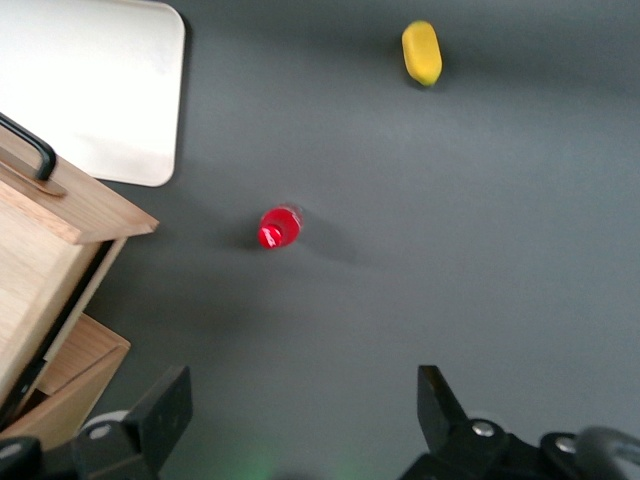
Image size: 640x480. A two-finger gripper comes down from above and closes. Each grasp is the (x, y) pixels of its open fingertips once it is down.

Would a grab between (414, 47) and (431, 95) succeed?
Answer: No

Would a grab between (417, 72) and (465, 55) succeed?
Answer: No

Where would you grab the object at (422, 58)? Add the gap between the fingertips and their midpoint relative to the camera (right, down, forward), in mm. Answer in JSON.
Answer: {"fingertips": [[392, 65], [445, 49]], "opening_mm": 80, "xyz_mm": [140, -273, 570]}

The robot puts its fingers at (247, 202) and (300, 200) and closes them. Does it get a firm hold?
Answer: No

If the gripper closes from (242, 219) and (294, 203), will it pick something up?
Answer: No

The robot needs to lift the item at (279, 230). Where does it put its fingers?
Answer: [[247, 234], [301, 234]]

